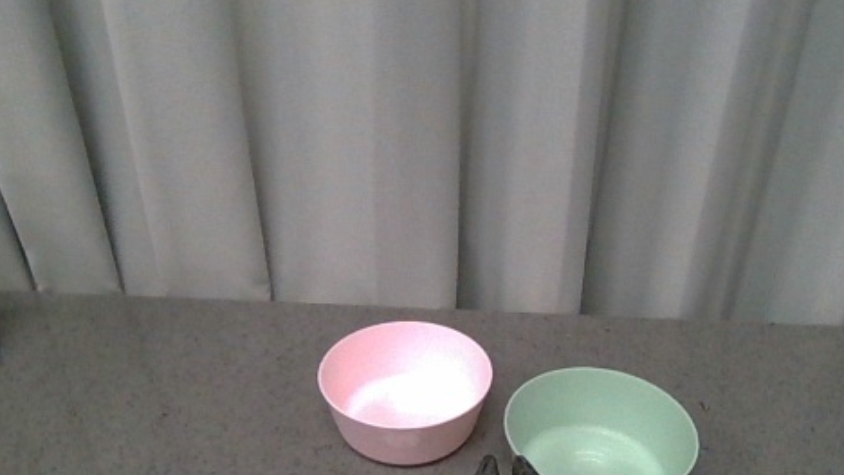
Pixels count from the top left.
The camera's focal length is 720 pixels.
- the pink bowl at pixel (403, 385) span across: 11.4 cm
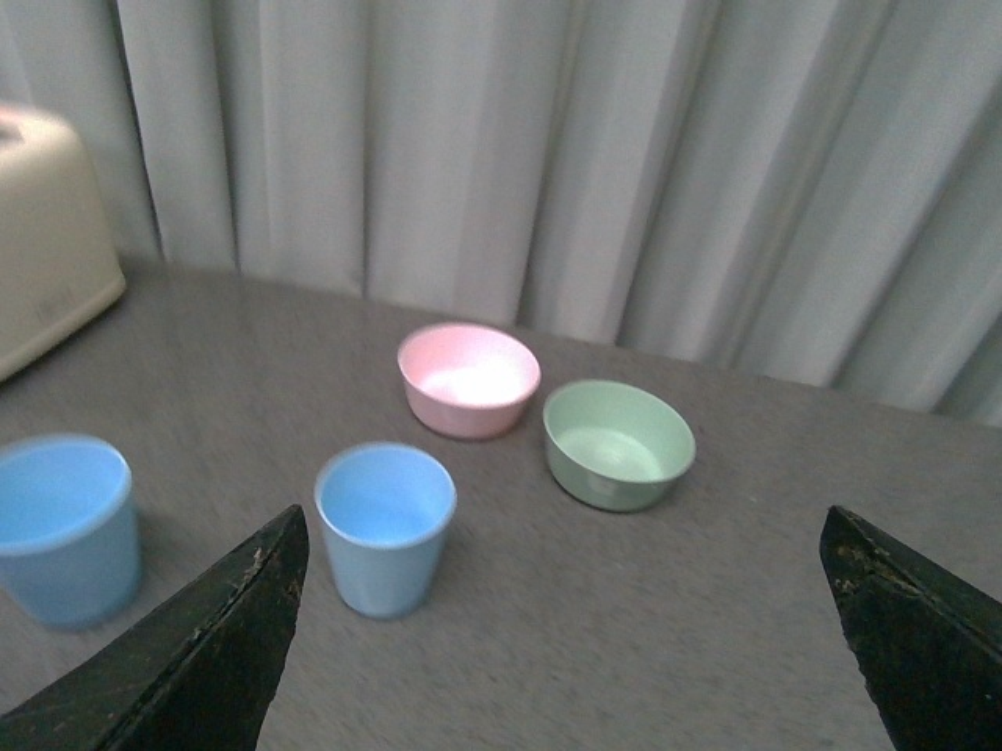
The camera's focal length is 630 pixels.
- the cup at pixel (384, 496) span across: 6.4 cm
